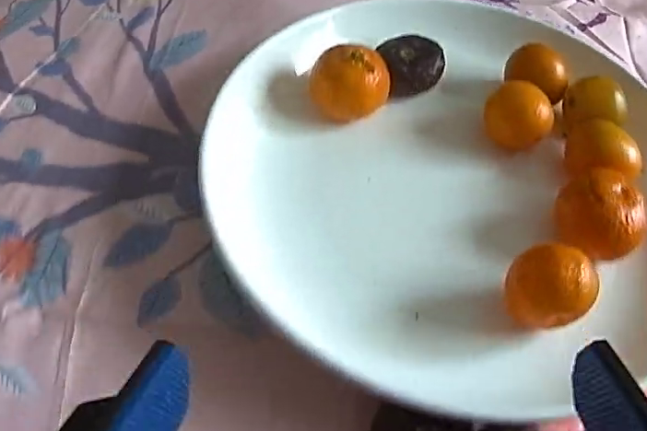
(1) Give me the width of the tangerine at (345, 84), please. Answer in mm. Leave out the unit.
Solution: 40
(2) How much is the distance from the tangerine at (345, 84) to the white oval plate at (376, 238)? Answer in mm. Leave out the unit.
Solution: 78
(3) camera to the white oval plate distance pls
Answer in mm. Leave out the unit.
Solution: 252
